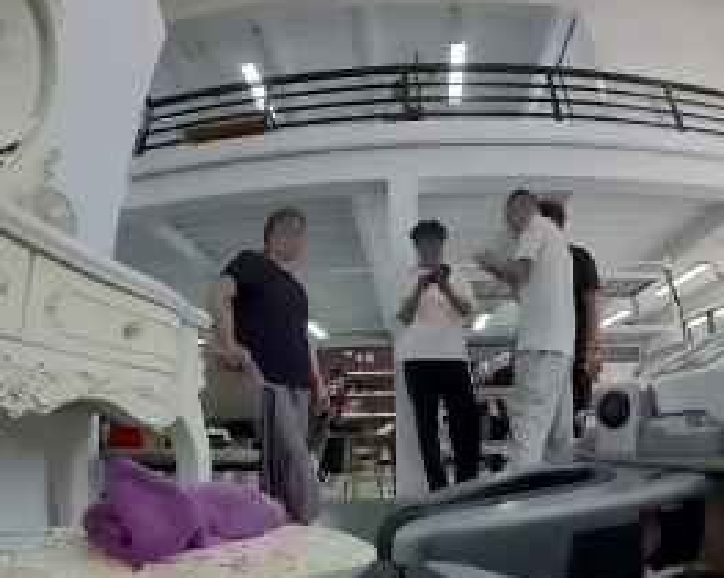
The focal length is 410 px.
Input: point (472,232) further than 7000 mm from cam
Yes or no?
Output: No
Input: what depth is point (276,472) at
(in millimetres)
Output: 1282 mm
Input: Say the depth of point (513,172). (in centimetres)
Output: 310.3 cm
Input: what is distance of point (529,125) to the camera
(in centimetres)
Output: 316.1 cm
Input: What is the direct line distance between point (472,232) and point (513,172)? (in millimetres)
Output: 1003 mm
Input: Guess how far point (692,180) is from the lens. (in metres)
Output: 2.994 m
